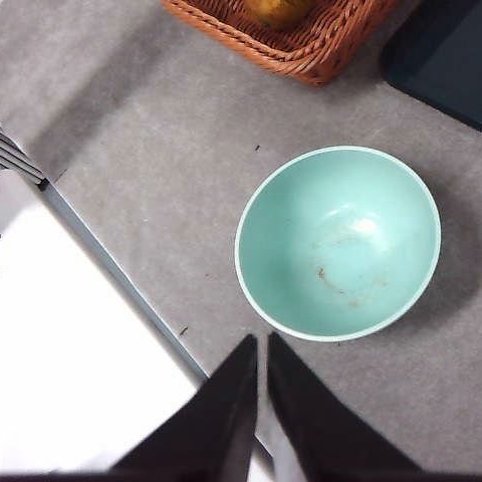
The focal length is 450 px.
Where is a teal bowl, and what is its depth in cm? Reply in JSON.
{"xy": [336, 241], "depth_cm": 31.6}
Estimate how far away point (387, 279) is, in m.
0.293
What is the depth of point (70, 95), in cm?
49.1
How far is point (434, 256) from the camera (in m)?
0.247
